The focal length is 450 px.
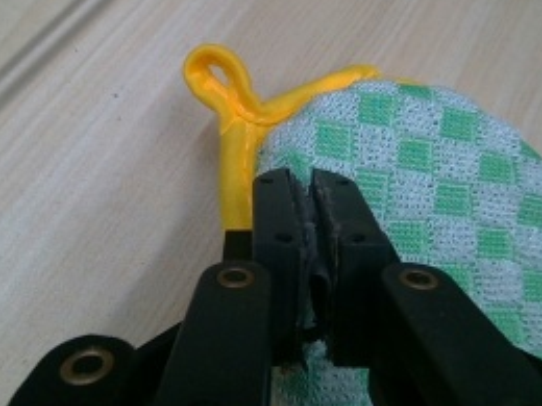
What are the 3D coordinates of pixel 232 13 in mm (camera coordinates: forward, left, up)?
(166, 14, 71)

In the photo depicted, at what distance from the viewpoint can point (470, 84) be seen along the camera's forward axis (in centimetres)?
16.9

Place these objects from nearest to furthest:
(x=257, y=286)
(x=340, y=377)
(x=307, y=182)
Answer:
(x=257, y=286) < (x=340, y=377) < (x=307, y=182)

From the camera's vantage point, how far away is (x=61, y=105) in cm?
14.6

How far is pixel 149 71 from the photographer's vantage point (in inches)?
6.05

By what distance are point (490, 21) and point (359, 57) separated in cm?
6.1

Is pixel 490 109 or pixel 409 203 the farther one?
pixel 490 109

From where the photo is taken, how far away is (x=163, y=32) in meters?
0.159

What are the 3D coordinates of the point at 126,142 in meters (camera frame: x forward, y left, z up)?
(0.145, 0.047, 0.020)

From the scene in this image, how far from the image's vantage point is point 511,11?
0.184 metres

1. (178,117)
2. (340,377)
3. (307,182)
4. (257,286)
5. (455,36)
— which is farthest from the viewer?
(455,36)

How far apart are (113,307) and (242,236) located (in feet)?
0.197

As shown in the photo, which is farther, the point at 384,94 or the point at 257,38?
the point at 257,38

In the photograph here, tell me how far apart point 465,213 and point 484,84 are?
0.219 feet

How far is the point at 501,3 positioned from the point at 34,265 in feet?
0.659

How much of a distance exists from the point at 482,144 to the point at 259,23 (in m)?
0.089

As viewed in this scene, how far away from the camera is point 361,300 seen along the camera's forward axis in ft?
0.265

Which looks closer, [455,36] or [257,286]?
[257,286]

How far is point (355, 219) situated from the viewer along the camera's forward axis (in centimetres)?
8.8

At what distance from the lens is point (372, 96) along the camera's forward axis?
136mm

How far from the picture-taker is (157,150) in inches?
5.74

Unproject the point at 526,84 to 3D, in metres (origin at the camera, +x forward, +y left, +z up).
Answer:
(0.173, -0.098, 0.046)

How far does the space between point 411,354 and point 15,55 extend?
6.05 inches
